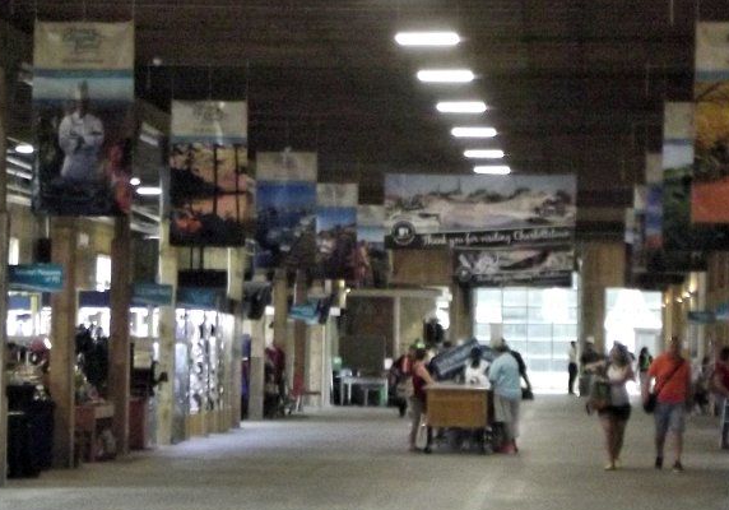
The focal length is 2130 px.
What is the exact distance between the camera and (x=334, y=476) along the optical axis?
977 inches

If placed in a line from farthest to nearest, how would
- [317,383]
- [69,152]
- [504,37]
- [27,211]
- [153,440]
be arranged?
1. [317,383]
2. [27,211]
3. [153,440]
4. [504,37]
5. [69,152]

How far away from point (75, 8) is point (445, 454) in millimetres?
10273

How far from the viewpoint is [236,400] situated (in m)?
37.5

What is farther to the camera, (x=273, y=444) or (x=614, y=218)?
(x=614, y=218)

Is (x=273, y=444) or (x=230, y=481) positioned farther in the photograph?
(x=273, y=444)

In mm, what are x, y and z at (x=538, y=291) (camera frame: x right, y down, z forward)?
(6063, 1268, 74579)

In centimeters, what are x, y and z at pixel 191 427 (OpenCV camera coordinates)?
(-274, 274, 3375)

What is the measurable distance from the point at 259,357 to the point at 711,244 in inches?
696

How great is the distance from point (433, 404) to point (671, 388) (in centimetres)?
526

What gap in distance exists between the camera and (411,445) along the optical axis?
30624 mm

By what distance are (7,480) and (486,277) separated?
600 inches

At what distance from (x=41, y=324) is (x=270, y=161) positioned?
820 centimetres

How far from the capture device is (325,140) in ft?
116

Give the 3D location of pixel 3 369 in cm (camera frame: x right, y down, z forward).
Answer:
(-383, 121, 2253)

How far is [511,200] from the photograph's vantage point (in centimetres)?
3295

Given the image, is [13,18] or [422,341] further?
[422,341]

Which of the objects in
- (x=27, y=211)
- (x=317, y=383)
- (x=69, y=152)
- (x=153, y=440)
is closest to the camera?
(x=69, y=152)

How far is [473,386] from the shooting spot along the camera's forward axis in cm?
3003

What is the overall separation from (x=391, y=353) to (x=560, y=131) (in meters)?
30.3

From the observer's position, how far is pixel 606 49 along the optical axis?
966 inches

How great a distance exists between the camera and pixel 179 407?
106 ft

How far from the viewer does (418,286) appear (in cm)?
5723
